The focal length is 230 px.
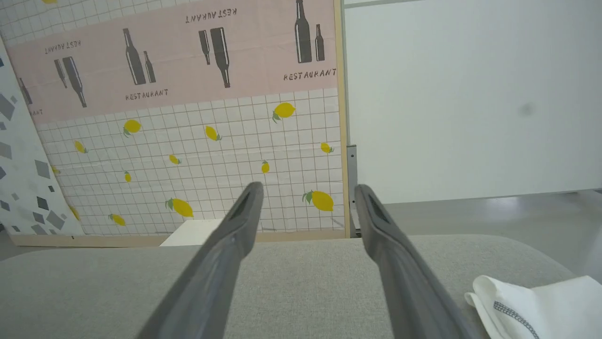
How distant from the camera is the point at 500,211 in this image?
1.032 meters

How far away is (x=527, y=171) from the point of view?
3.154ft

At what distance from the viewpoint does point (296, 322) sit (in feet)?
0.831

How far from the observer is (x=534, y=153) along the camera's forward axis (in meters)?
0.935

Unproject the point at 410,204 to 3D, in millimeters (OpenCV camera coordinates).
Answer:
(511, 165, 1069)

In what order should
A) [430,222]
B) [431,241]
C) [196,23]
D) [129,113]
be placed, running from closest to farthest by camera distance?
[431,241], [196,23], [129,113], [430,222]

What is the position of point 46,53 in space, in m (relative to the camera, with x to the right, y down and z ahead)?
(-0.958, -0.435, 0.815)

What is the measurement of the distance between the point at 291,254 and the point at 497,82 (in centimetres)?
103.2

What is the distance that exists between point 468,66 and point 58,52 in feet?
5.063

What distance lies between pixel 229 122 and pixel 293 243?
1.877 ft

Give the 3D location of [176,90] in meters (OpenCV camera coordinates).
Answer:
(-0.440, -0.279, 0.819)

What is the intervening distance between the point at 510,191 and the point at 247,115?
117.1 centimetres

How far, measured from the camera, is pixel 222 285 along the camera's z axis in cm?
6.9

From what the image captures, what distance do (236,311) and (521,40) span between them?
1.226 meters

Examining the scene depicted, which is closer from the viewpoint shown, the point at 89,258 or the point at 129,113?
the point at 89,258

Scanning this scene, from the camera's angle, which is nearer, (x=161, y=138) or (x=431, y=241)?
(x=431, y=241)

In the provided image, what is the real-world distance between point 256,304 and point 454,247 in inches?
12.30

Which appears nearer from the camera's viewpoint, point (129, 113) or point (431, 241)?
point (431, 241)

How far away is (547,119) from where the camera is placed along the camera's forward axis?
887mm

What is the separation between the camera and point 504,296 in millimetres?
240

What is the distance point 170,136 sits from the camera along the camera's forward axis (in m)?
0.881

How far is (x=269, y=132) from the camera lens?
0.835 metres

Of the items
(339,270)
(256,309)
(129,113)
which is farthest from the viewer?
(129,113)
